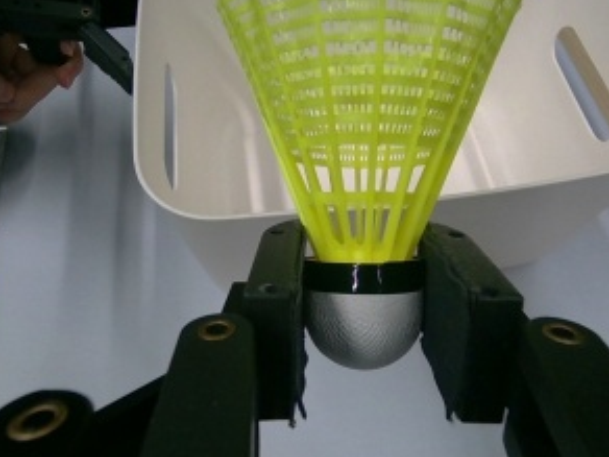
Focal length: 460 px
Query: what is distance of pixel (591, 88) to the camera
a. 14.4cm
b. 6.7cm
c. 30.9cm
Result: c
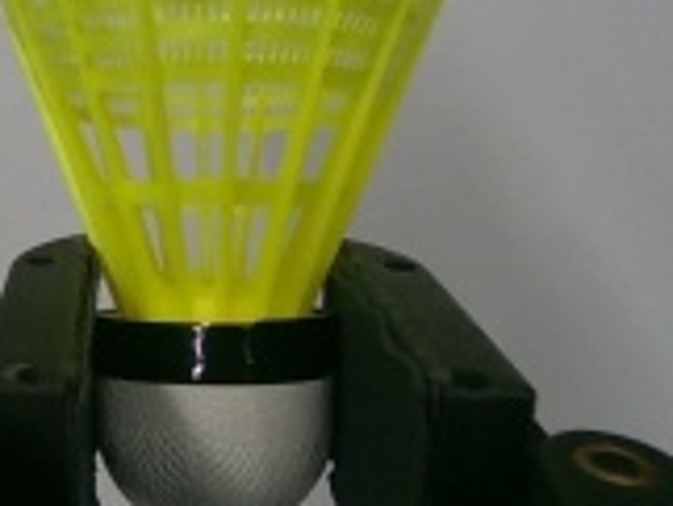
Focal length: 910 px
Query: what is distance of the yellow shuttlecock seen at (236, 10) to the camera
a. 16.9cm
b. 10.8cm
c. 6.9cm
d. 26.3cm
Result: c
